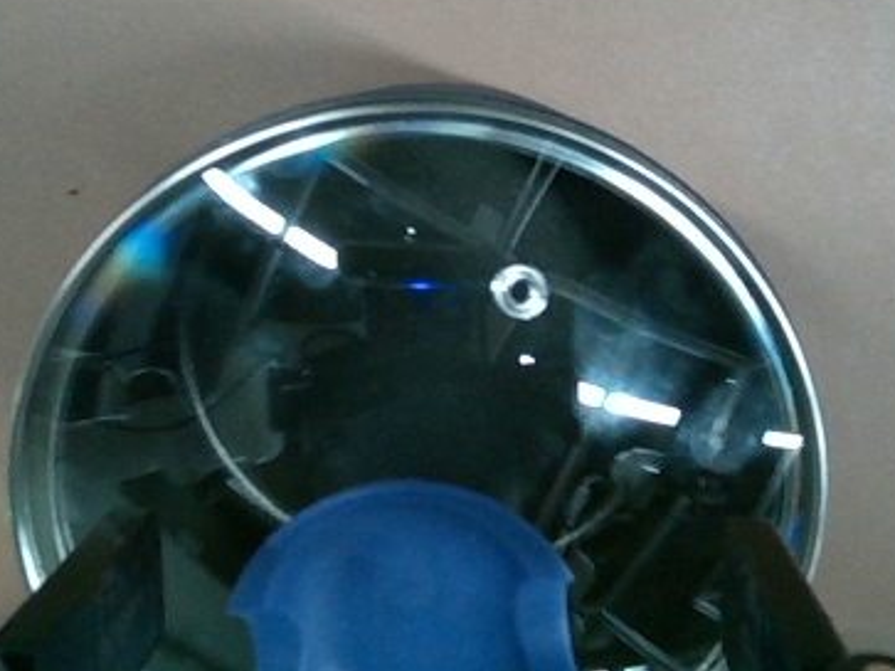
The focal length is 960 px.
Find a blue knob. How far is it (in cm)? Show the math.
Pixel: (410, 630)
Endpoints: (250, 636), (570, 636)
Size in pixels = 570 − 250 = 320 px
Physical size ≈ 5.3 cm
Depth = focal length × physical size / size in pixels = 960 × 5.3 / 320 = 15.9 cm
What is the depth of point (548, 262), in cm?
19.6
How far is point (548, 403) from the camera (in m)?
0.200
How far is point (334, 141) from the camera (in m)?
0.184
